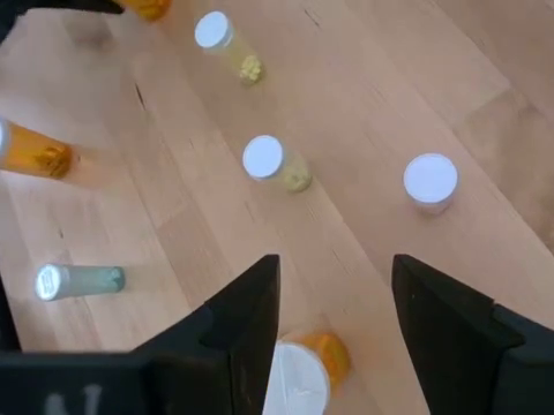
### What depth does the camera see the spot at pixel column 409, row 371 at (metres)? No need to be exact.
0.23

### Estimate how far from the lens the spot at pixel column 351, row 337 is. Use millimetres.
247

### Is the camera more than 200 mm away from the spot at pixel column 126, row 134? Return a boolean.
True

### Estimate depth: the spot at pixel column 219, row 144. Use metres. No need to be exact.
0.31

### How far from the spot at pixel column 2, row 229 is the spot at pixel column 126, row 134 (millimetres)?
179

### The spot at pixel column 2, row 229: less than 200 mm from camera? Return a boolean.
False

